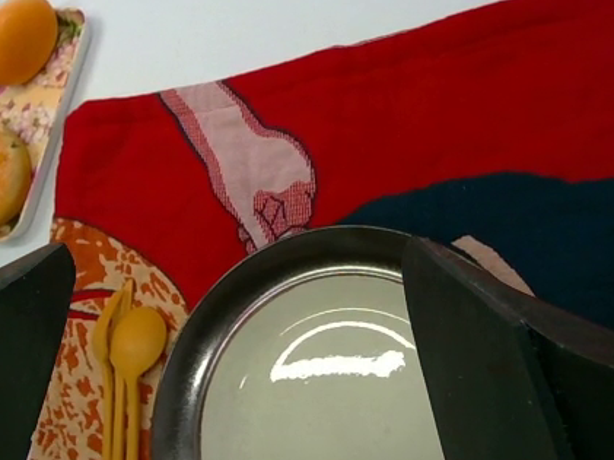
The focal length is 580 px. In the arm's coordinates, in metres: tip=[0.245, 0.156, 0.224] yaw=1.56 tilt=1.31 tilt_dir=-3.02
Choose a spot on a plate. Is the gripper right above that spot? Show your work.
Plate: at (293, 422)
Going straight down, the gripper lands at: (408, 343)
Gap right in the image ≈ -0.067 m
Gap up in the image ≈ -0.038 m
Image right, in the arm's axes = (cos(yaw), sin(yaw)) = (cos(1.56), sin(1.56)) = (0.011, 1.000)
Image up, in the arm's axes = (-sin(yaw), cos(yaw)) = (-1.000, 0.011)
Move = gap right × image right + gap up × image up = -0.067 × (0.011, 1.000) + (-0.038) × (-1.000, 0.011) = (0.037, -0.067) m
New position = tip + move = (0.245, 0.156) + (0.037, -0.067) = (0.282, 0.089) m
Distance to move = √(0.037² + (-0.067)²) = 0.077 m
Lined up (within 0.02 m)? 0.077 ≥ 0.02, so no
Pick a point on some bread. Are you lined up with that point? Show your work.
Bread: at (18, 32)
Going straight down, the gripper lands at: (408, 343)
Gap right in the image ≈ -0.287 m
Gap up in the image ≈ 0.267 m
Image right, in the arm's axes = (cos(yaw), sin(yaw)) = (cos(1.56), sin(1.56)) = (0.011, 1.000)
Image up, in the arm's axes = (-sin(yaw), cos(yaw)) = (-1.000, 0.011)
Move = gap right × image right + gap up × image up = -0.287 × (0.011, 1.000) + 0.267 × (-1.000, 0.011) = (-0.270, -0.284) m
New position = tip + move = (0.245, 0.156) + (-0.270, -0.284) = (-0.025, -0.128) m
Distance to move = √((-0.270)² + (-0.284)²) = 0.392 m
Lined up (within 0.02 m)? 0.392 ≥ 0.02, so no
